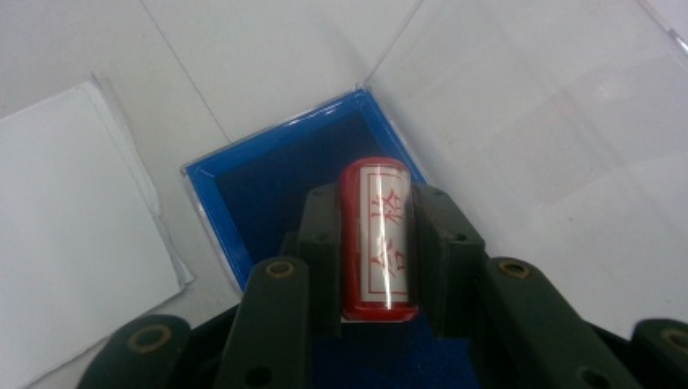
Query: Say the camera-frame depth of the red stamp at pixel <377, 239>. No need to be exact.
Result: about 9 cm
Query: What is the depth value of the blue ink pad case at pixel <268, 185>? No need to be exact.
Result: about 14 cm
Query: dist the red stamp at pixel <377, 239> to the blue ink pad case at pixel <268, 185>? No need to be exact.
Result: about 7 cm
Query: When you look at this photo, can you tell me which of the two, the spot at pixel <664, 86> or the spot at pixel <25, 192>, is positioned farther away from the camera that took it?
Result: the spot at pixel <664, 86>
